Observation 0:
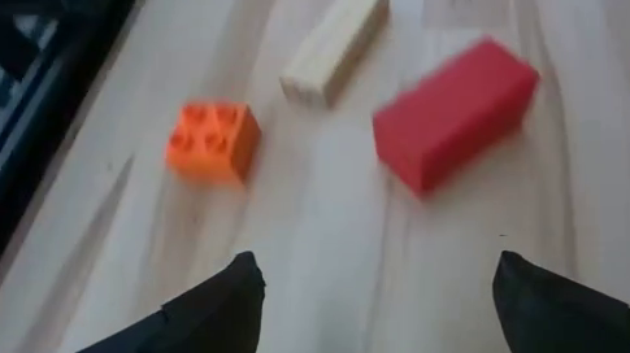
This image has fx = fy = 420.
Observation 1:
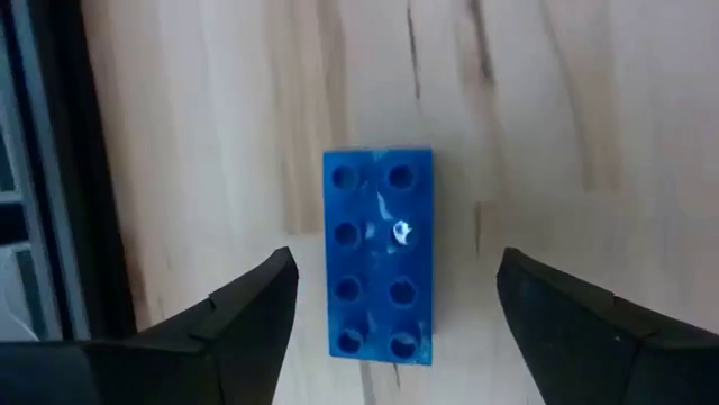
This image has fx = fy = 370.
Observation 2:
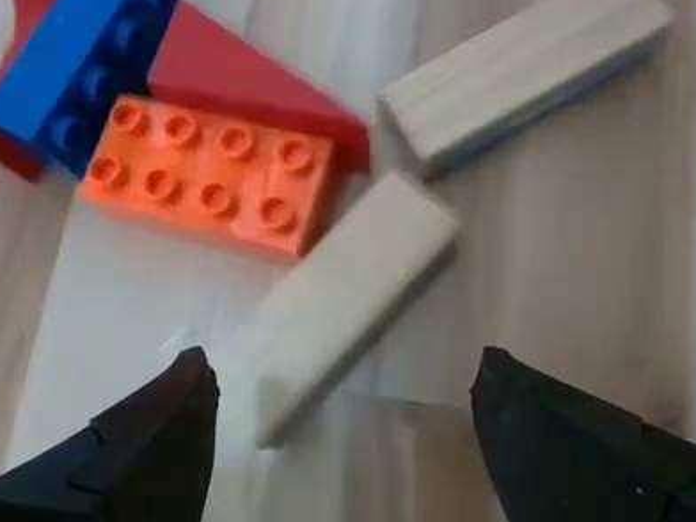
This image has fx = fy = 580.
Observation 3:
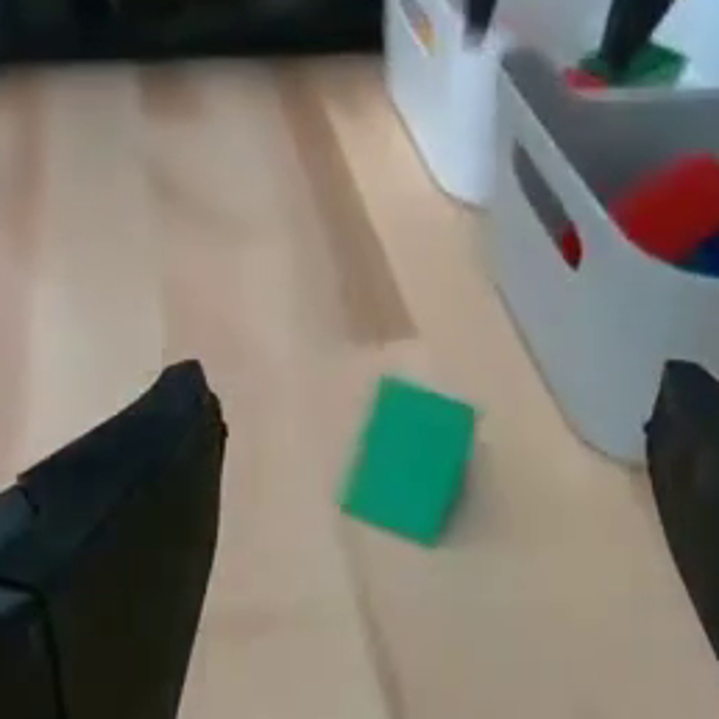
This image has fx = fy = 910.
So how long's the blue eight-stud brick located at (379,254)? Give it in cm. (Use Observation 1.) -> 6.5 centimetres
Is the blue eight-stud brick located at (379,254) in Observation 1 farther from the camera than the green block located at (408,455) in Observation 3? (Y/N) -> N
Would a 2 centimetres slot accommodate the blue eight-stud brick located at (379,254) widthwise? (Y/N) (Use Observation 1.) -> N
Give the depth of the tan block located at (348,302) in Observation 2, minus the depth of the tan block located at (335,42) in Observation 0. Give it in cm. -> -6.5 centimetres
